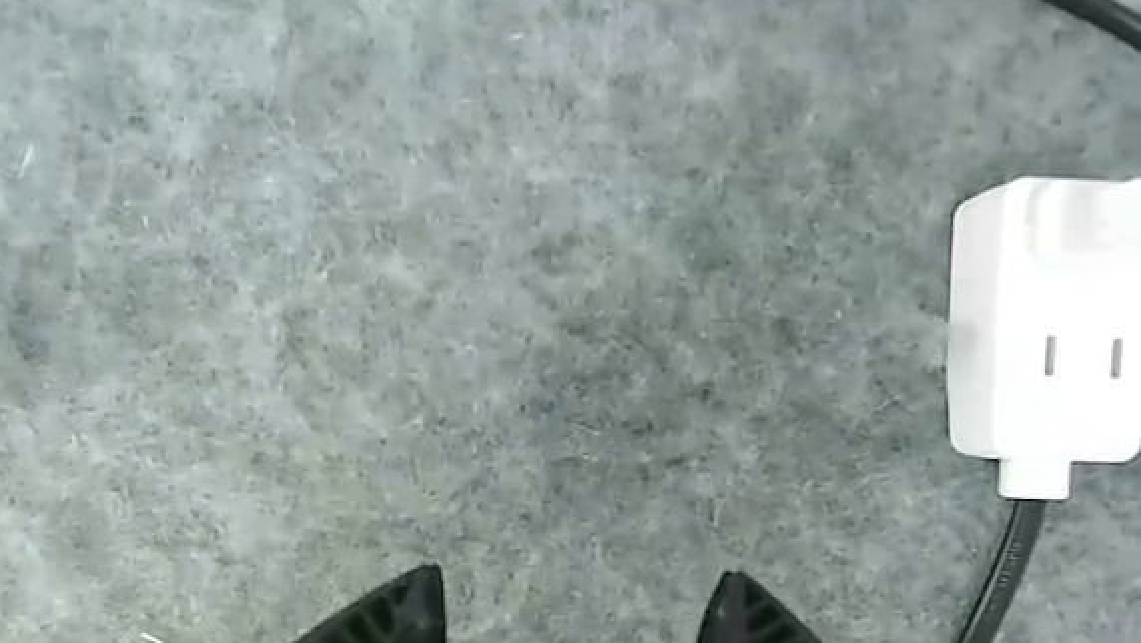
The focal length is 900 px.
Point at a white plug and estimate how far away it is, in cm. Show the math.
Position in the image: (1046, 258)
Edge pixels: (1044, 178), (1044, 498)
Apparent span = 498 - 178 = 320 px
Physical span ≈ 5.7 cm
Depth = focal length * physical span / apparent span = 900 * 5.7 / 320 = 16.0 cm
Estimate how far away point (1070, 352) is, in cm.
15.8
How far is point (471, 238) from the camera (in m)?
0.17
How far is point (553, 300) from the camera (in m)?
0.17
